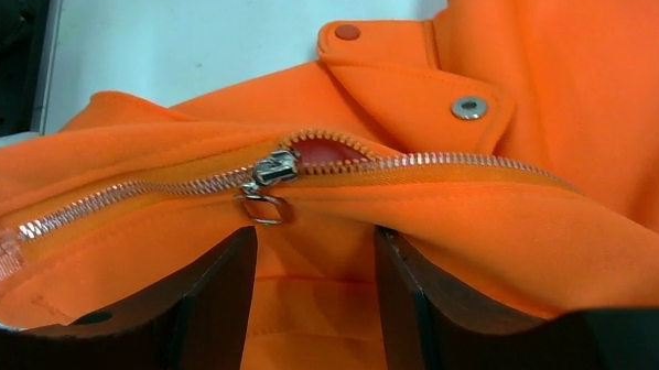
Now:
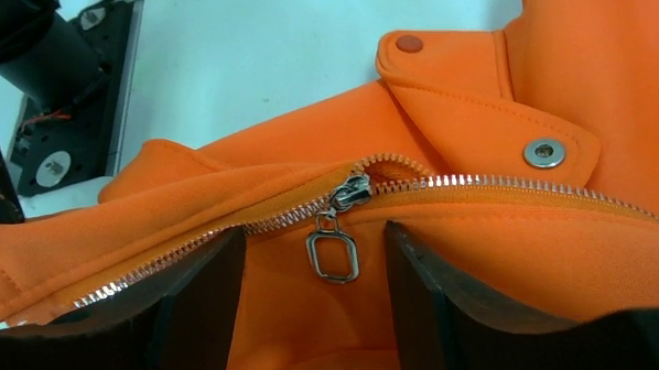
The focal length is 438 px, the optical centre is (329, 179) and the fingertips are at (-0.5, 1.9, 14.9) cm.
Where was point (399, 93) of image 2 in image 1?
[337, 71]
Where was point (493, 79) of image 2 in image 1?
[423, 60]
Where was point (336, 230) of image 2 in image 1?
[260, 198]
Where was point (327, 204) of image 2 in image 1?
[251, 176]
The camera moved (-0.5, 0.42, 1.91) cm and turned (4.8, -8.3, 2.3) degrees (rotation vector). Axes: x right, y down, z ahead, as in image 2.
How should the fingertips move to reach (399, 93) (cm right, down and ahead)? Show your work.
Same point in image 1: (337, 71)
Lens distortion: small
Without the rotation = (337, 71) rotated by (-4.8, 8.3, -2.3) degrees = (397, 107)
Parallax in y = 107 - 93 = 14 px
Pixels from centre = 107 - 179 = -72 px
Depth = (focal length * move down - pixels from centre * move ahead) / parallax = (438 * 0.42 - (-72) * 1.91) / 14 = (183.96 - (-137.52)) / 14 = 321.48 / 14 = 23.0 cm
Right of the camera = (x - centre x) * depth / focal length = (399 - 329) * 23.0 / 438 = 3.7 cm
Down from the camera = (y - centre y) * depth / focal length = (93 - 179) * 23.0 / 438 = -4.5 cm
Offset = (right, down, depth) - fingertips = (3.7, -4.5, 23.0) - (-0.5, 1.9, 14.9) = (4.2, -6.4, 8.1) cm
Would closing now pinch that exact spot? no
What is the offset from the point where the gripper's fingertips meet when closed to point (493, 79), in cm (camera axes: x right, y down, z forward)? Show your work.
Same point in image 1: (423, 60)
Lens distortion: too large to triangulate
Estimated depth: about 22.8 cm
Right of the camera = (x - centre x) * depth / focal length = (493 - 329) * 22.8 / 438 = 8.5 cm
Down from the camera = (y - centre y) * depth / focal length = (79 - 179) * 22.8 / 438 = -5.2 cm
Offset = (right, down, depth) - fingertips = (8.5, -5.2, 22.8) - (-0.5, 1.9, 14.9) = (9.0, -7.1, 7.9) cm
Would closing now pinch that exact spot? no
